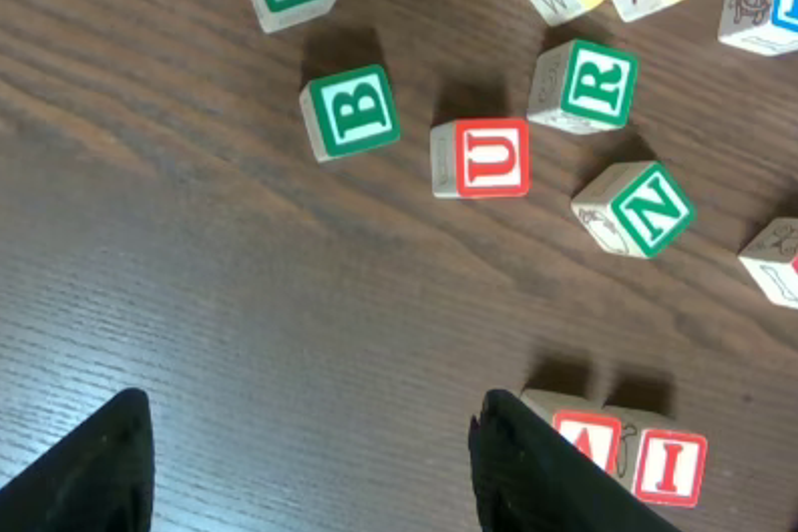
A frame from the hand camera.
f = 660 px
Taking min over x of the image's centre point and the block seen at (632, 207), which would be picked, the object or the centre? the centre
If the frame were rotated by two half-turns, where would the block seen at (632, 207) sit relative to the wooden cube seen at (479, 159), left or right? right
